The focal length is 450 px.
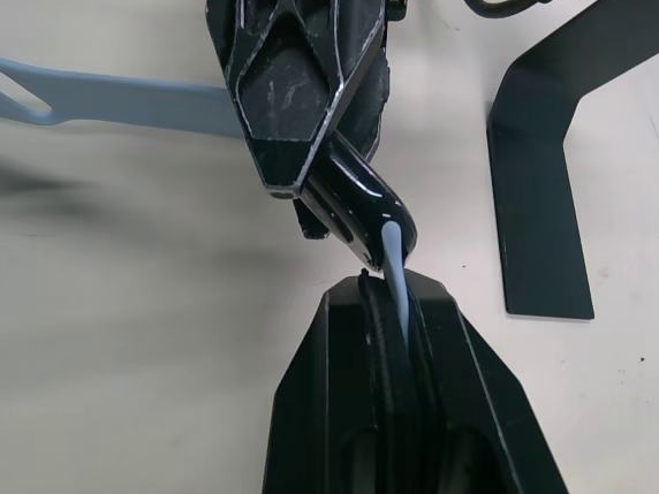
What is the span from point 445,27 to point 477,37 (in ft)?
0.07

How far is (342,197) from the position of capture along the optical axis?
0.256ft

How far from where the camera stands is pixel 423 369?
65 mm

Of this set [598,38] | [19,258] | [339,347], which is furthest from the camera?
[598,38]

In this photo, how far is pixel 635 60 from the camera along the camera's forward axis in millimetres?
195

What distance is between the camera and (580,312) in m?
0.21

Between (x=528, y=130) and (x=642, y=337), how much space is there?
0.12 m

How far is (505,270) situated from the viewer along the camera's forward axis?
19.5 centimetres

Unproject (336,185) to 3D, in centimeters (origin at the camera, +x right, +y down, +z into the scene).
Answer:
(0.1, -1.0, 7.7)

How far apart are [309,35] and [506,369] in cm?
5.8

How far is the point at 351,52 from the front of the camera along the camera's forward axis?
7.0 centimetres

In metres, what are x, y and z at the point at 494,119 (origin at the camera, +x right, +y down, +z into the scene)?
(0.080, -0.062, 0.220)

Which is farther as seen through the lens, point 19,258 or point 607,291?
point 607,291

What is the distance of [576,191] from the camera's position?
0.24 m

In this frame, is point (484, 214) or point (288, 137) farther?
point (484, 214)

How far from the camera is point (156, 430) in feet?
0.40

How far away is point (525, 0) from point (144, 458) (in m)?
0.20

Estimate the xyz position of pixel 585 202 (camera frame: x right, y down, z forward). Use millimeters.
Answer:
(135, -24, 238)

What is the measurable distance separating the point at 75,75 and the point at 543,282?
19.2 cm

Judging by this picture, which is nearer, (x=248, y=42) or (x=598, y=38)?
(x=248, y=42)

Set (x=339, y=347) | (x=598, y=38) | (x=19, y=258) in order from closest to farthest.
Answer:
(x=339, y=347)
(x=19, y=258)
(x=598, y=38)

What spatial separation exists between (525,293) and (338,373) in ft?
0.51

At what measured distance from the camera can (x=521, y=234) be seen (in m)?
0.21
